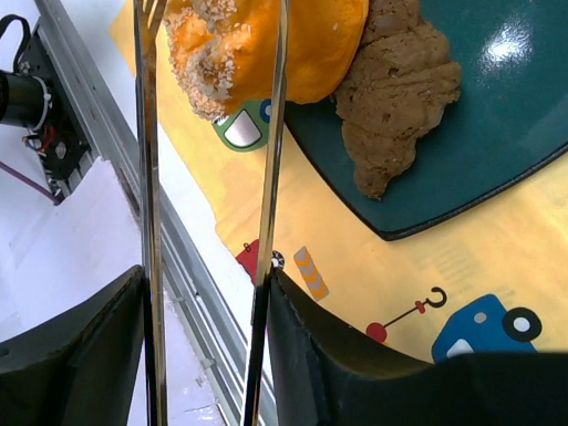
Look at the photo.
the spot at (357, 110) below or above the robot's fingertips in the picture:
above
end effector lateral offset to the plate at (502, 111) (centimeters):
right 15.1
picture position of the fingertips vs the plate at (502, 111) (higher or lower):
lower
